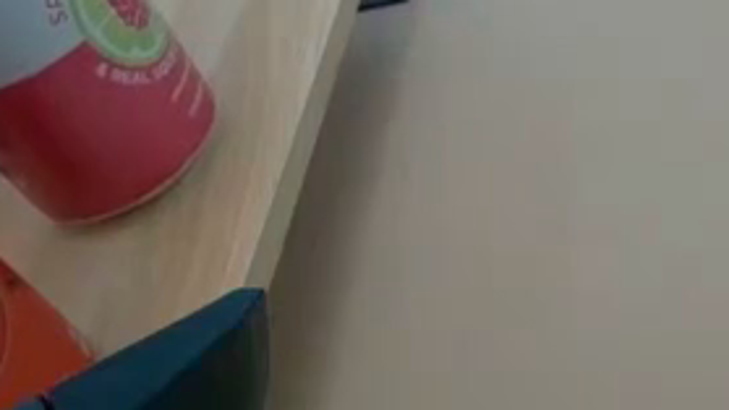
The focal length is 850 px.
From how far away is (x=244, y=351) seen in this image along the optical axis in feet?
0.319

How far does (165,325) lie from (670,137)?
171mm

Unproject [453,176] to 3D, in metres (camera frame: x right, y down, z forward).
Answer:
(0.033, -0.010, 0.304)

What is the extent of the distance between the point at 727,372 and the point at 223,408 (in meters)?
0.166

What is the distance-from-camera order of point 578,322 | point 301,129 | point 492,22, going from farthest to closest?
point 492,22
point 301,129
point 578,322

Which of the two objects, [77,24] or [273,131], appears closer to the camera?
[77,24]

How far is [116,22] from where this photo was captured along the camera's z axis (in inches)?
9.46

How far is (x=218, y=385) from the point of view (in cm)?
9.1

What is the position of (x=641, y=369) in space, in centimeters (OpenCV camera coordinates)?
(7.5, 4.5, 22.4)

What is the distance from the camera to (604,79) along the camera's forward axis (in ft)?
1.009

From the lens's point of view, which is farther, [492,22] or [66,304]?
[492,22]

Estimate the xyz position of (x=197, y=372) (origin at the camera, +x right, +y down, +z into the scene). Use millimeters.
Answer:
(-16, 16, 86)

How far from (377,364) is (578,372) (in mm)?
62

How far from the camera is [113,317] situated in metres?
0.244

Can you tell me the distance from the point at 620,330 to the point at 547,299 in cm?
2.5

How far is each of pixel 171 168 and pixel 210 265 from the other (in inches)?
1.46

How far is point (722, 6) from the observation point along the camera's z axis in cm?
31.1

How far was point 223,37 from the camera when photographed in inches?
13.15

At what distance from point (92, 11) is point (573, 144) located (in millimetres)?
160

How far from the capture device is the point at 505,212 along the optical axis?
28.3cm

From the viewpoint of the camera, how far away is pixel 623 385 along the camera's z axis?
0.224 m

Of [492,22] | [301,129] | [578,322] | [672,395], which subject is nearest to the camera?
[672,395]

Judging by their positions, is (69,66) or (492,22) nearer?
(69,66)
